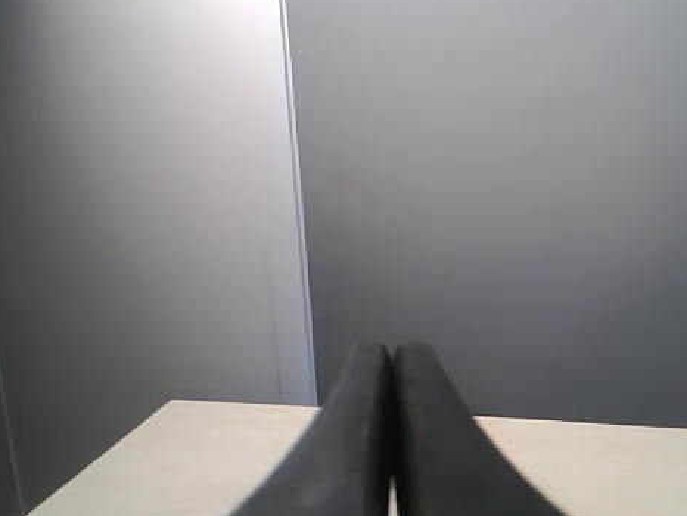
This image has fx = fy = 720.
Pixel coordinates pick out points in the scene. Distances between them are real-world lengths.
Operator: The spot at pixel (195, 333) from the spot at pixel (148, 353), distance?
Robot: Roughly 8.5 cm in a straight line.
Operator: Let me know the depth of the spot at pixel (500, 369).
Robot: Somewhere near 91.4 cm.
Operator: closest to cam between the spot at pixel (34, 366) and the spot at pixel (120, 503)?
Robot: Going with the spot at pixel (120, 503).
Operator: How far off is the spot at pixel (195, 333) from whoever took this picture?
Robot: Approximately 102.1 cm.
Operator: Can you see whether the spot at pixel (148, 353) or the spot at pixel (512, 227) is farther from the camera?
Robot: I'd go with the spot at pixel (148, 353).
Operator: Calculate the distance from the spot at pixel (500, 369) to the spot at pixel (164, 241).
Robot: Roughly 46.4 cm in a straight line.
